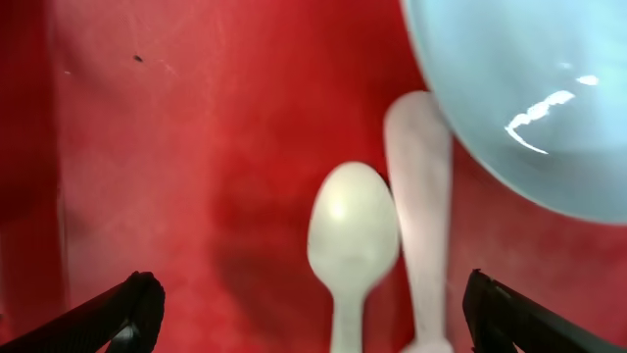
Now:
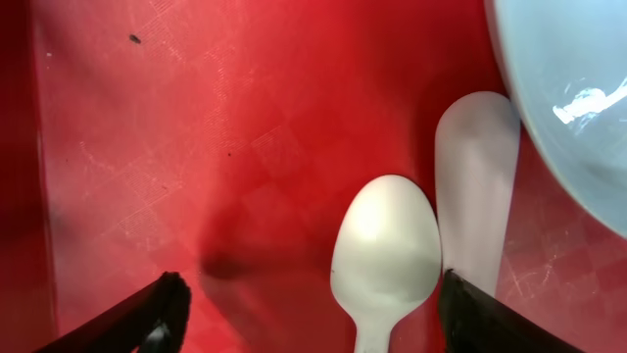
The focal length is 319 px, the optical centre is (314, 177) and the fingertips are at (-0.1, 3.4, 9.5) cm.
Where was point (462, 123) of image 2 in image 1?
[403, 116]
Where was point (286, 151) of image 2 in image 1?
[264, 145]
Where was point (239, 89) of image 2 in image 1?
[224, 96]
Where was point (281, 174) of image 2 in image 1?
[261, 164]
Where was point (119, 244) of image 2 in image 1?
[123, 233]
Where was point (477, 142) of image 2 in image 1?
[416, 132]
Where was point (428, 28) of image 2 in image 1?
[369, 42]
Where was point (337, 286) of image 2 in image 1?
[314, 259]
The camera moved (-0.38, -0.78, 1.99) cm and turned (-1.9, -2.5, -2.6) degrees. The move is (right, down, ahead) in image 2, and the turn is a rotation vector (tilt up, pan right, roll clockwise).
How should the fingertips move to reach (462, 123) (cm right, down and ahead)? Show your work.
In image 1: (403, 116)
Lens distortion: small
Without the rotation = (403, 116) rotated by (1.9, 2.5, 2.6) degrees = (422, 109)
Shift in x = 422 − 462 = -40 px
Pixels from centre = 422 − 314 = 108 px
Depth = (focal length × move right − pixels from centre × move ahead) ÷ shift = (319 × (-0.38) − 108 × 1.99) ÷ (-40) = (-121.22 − 214.92) ÷ (-40) = -336.14 ÷ (-40) = 8.4 cm
Right of the camera = (x − centre x) × depth ÷ focal length = (462 − 314) × 8.4 ÷ 319 = 3.9 cm
Down from the camera = (y − centre y) × depth ÷ focal length = (123 − 177) × 8.4 ÷ 319 = -1.4 cm
Offset = (right, down, depth) − fingertips = (3.9, -1.4, 8.4) − (-0.1, 3.4, 9.5) = (4.0, -4.8, -1.1) cm
Would closing now pinch that exact spot? no
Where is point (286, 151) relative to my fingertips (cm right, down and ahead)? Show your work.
In image 1: (264, 145)
Lens distortion: small
Without the rotation = (264, 145) rotated by (1.9, 2.5, 2.6) degrees = (280, 133)
Shift in y = 133 − 151 = -18 px
Pixels from centre = 133 − 177 = -44 px
Depth = (focal length × move down − pixels from centre × move ahead) ÷ shift = (319 × (-0.78) − (-44) × 1.99) ÷ (-18) = (-248.82 − (-87.56)) ÷ (-18) = -161.26 ÷ (-18) = 9.0 cm
Right of the camera = (x − centre x) × depth ÷ focal length = (286 − 314) × 9.0 ÷ 319 = -0.8 cm
Down from the camera = (y − centre y) × depth ÷ focal length = (151 − 177) × 9.0 ÷ 319 = -0.7 cm
Offset = (right, down, depth) − fingertips = (-0.8, -0.7, 9.0) − (-0.1, 3.4, 9.5) = (-0.7, -4.1, -0.5) cm
Would closing now pinch that exact spot? no
